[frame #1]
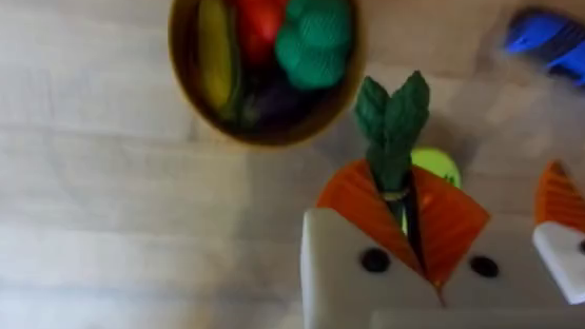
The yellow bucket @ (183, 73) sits 29 centimetres from the camera.
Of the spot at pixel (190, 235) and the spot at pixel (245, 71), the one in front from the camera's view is the spot at pixel (245, 71).
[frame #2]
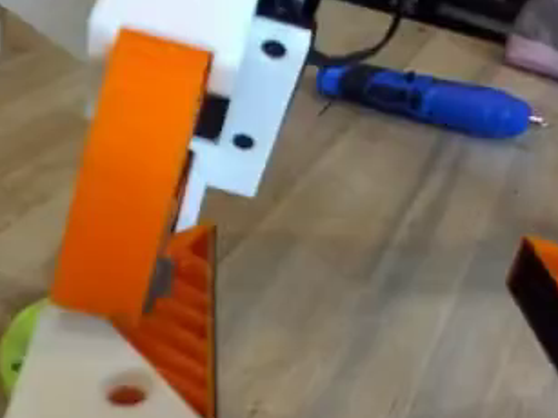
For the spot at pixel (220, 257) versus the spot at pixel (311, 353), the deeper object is the spot at pixel (220, 257).
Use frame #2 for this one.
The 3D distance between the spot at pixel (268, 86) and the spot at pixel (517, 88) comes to 69 centimetres.
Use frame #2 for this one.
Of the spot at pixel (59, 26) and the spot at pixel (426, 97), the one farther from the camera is the spot at pixel (426, 97).
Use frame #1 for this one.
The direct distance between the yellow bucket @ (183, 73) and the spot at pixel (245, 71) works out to 5 centimetres.
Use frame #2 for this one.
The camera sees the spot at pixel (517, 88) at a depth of 83 centimetres.
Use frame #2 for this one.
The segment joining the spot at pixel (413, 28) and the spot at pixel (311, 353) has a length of 67 centimetres.
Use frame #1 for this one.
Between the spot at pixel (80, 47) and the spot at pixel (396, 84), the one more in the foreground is the spot at pixel (80, 47).
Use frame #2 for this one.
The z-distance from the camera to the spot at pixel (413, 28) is 96 centimetres.
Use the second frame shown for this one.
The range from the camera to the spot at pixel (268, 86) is 21 centimetres.
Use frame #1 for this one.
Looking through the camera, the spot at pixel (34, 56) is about 35 centimetres away.
